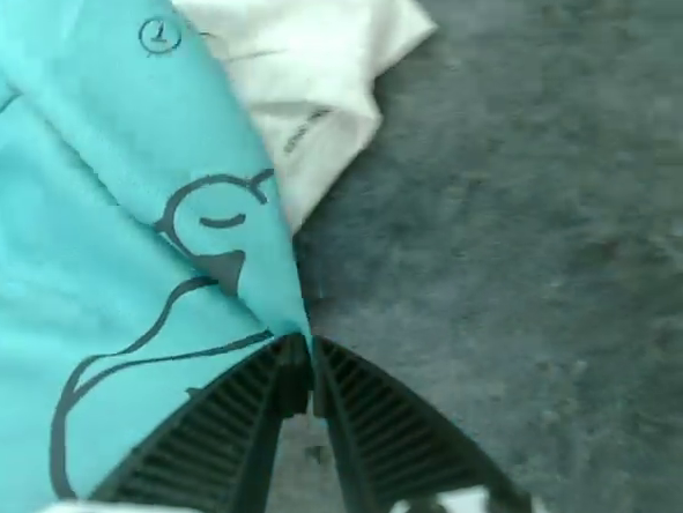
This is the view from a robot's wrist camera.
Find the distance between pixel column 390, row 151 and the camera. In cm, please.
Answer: 20.0
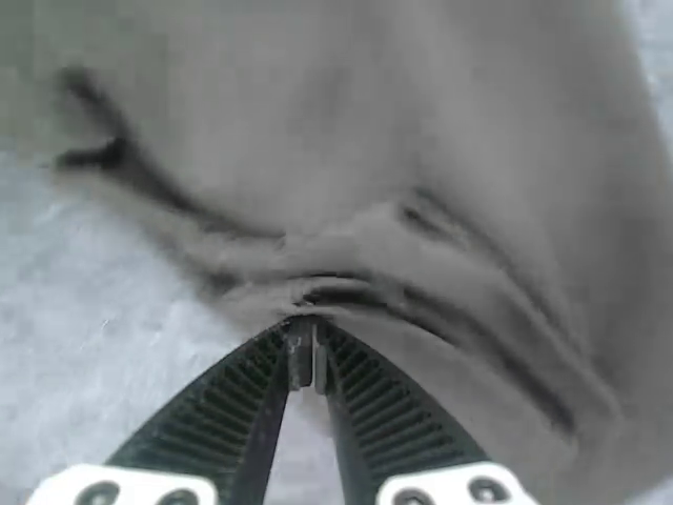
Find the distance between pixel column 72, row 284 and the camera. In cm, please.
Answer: 15.6
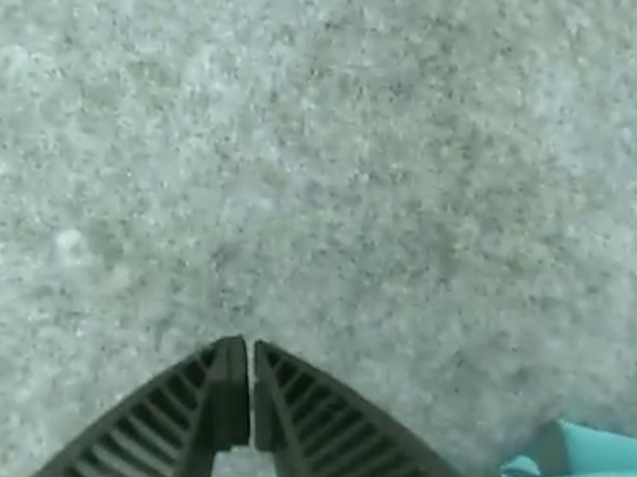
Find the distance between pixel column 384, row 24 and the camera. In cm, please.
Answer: 14.7
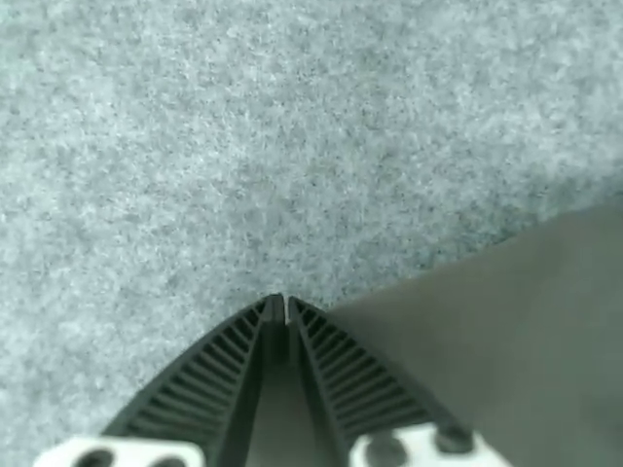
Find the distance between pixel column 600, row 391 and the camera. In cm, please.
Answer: 14.2
